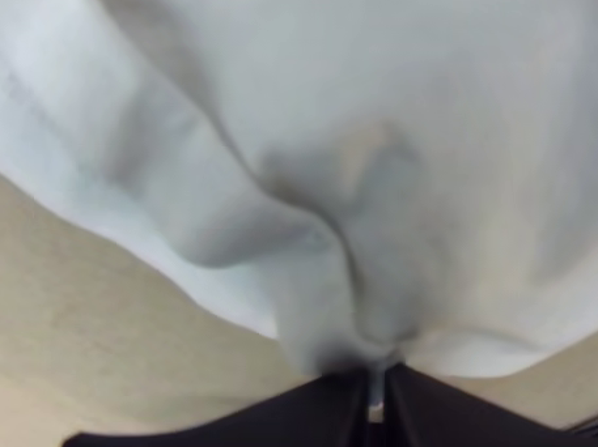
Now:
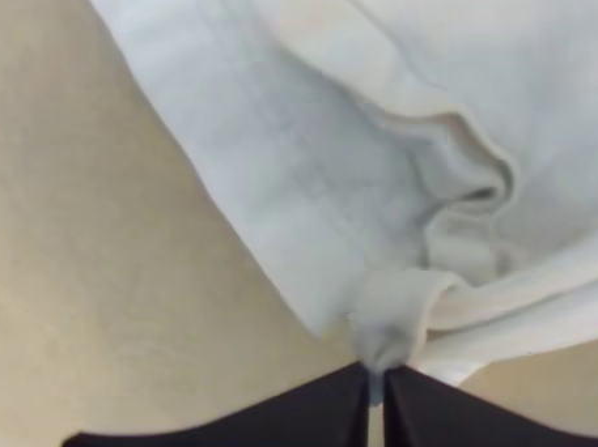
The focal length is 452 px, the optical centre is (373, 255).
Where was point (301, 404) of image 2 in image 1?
on the gripper
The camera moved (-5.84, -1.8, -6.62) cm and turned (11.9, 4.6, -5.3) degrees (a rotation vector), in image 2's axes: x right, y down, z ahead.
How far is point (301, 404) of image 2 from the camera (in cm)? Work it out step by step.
Match in image 1: it moves with the camera, so can't triangulate
Estimated depth ≈ 7.1 cm
